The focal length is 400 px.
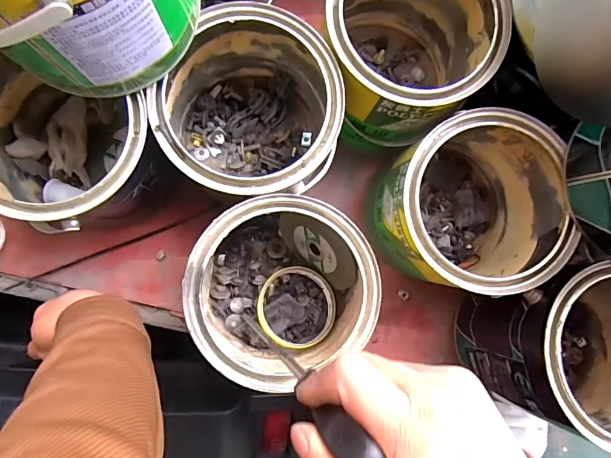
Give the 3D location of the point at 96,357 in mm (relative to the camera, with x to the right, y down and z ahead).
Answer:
(-164, 101, 311)

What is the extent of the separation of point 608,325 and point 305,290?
345 mm

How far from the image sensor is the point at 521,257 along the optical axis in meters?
0.413

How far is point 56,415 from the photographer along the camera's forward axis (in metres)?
0.253

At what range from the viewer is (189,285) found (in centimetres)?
32.5

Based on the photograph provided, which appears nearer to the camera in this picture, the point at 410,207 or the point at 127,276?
the point at 410,207

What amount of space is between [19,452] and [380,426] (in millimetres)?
204

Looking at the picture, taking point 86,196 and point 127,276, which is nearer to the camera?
point 86,196

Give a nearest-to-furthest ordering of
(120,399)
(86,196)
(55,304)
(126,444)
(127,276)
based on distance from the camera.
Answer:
1. (126,444)
2. (120,399)
3. (86,196)
4. (55,304)
5. (127,276)

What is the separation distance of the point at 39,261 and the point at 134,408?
0.287 metres

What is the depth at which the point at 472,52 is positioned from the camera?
412 mm

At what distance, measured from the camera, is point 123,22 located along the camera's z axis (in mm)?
243

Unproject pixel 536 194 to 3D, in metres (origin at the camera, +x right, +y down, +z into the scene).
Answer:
(0.235, -0.035, 0.413)

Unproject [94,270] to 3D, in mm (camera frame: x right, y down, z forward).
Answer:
(-250, 49, 467)

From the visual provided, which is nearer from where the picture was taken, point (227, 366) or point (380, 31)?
point (227, 366)

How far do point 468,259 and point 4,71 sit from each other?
52.5cm

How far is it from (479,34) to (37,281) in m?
0.549

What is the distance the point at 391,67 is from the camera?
19.26 inches

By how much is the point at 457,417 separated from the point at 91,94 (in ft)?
1.106

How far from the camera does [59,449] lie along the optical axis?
0.751ft

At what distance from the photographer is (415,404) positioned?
19.5 cm

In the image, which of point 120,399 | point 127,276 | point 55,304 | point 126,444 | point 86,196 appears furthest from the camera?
point 127,276

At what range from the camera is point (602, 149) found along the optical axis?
12.41 inches
